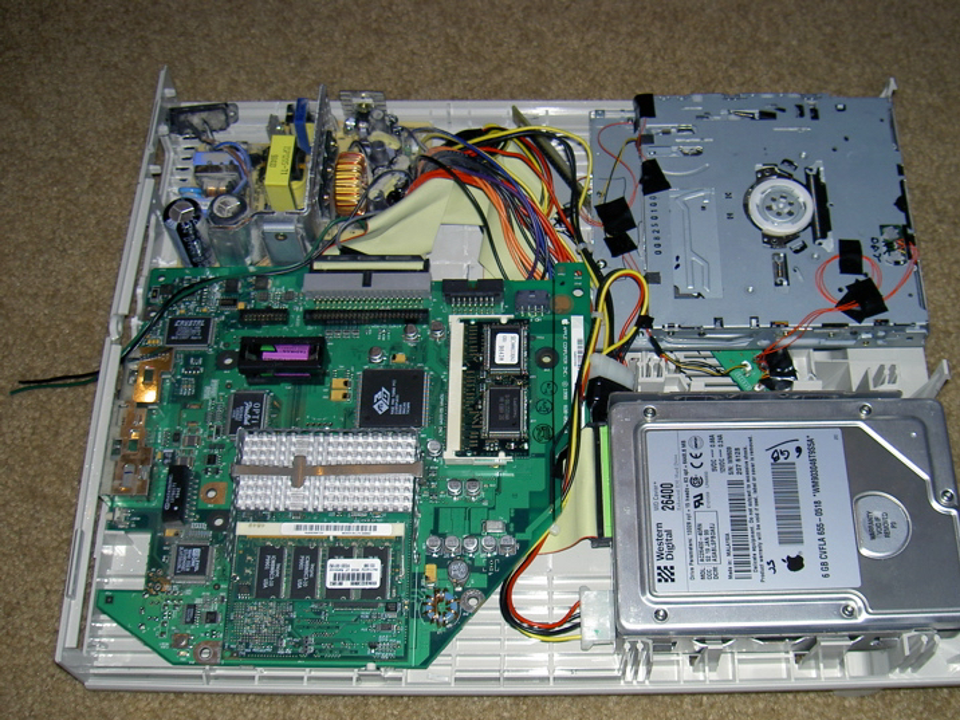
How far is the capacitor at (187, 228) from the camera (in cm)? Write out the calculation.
Edge pixels: (180, 197), (195, 267)
Real size ≈ 3.4 cm
Size in the image = √((195 − 180)² + (267 − 197)²) = 72 px
Focal length ≈ 1210 px
Distance from the camera = focal length × real size / size in the image = 1210 × 3.4 / 72 = 57.1 cm
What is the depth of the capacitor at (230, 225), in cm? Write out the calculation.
Edge pixels: (228, 192), (232, 266)
Real size ≈ 3.6 cm
Size in the image = √((232 − 228)² + (266 − 192)²) = 74 px
Distance from the camera = focal length × real size / size in the image = 1210 × 3.6 / 74 = 58.9 cm
